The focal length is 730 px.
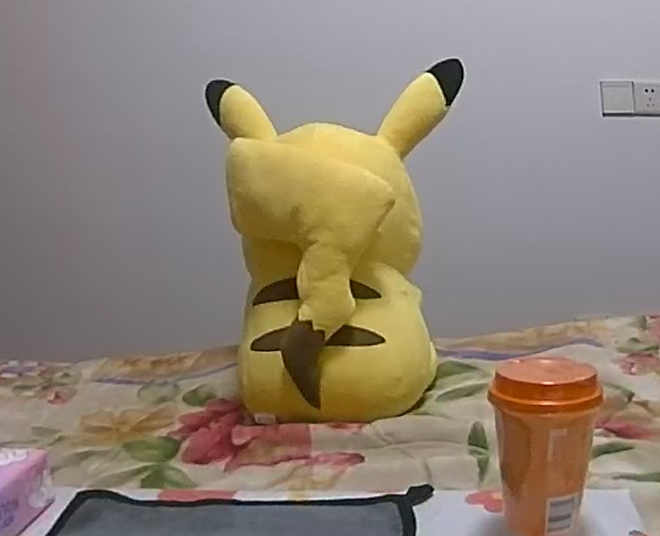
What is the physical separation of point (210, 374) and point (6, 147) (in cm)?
128.9

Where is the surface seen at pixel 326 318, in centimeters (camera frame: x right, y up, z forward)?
(-0.4, -5.6, 81.5)

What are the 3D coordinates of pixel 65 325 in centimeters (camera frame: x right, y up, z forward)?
(-77.3, -14.8, 204.7)

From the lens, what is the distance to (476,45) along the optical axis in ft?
5.824

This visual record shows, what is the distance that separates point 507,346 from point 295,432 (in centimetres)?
39.7

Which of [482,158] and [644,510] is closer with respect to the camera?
[644,510]

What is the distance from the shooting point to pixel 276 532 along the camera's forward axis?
1.803ft

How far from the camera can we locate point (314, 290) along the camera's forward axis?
0.817 m

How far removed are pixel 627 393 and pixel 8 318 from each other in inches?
71.49

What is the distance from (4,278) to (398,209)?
1.566 metres

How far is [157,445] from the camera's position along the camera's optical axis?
0.826 metres

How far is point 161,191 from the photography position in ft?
6.371

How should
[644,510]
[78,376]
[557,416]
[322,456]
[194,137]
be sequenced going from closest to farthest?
[557,416] → [644,510] → [322,456] → [78,376] → [194,137]

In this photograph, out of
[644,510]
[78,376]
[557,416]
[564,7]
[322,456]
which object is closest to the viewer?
[557,416]

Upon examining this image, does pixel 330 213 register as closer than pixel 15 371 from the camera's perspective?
Yes

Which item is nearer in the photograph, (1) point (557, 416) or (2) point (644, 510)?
(1) point (557, 416)

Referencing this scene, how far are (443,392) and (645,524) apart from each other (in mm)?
426

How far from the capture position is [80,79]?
1.925 m

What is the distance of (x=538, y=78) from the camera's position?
1.764 meters

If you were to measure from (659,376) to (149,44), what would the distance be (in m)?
1.539

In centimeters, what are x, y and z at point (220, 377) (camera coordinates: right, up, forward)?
(-16.3, -15.9, 107.1)

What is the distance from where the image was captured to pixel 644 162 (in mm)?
1753

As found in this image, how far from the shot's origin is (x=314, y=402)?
83.4 cm
